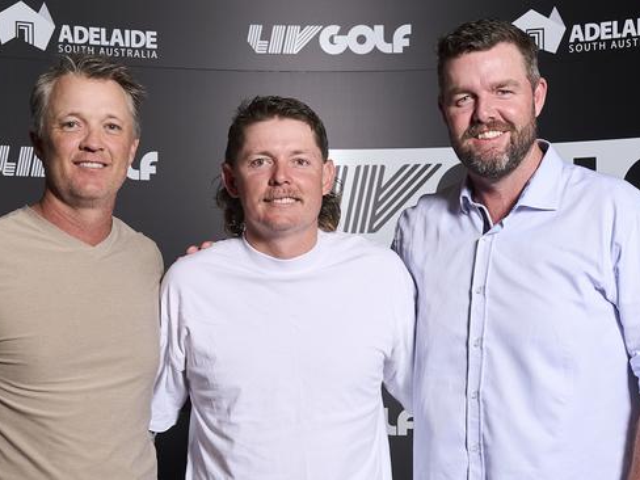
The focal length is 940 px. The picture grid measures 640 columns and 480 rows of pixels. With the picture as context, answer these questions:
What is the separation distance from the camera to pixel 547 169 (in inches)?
69.8

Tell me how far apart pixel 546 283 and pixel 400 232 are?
41 centimetres

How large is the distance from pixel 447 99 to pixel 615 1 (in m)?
1.45

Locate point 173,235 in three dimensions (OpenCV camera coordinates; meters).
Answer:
(-0.48, -0.01, 3.06)

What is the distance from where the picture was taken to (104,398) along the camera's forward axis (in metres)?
1.67

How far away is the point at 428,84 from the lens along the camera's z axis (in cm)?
316

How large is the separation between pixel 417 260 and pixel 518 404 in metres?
0.37

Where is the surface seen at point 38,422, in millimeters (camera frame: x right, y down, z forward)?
(-483, 314, 1605)

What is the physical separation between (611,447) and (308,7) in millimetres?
1970

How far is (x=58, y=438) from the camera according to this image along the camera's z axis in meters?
1.61

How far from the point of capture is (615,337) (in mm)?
1684

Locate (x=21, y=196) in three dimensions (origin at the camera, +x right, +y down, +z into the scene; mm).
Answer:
(-935, -138, 2929)

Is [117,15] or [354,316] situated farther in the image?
[117,15]

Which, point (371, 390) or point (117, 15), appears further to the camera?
point (117, 15)

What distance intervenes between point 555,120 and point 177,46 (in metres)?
1.26

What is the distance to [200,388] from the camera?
1.79 m

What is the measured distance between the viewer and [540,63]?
3065 millimetres

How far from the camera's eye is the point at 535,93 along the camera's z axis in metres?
1.86

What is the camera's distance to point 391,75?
3172mm

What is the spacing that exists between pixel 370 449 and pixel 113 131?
0.77 m

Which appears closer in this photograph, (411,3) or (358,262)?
(358,262)
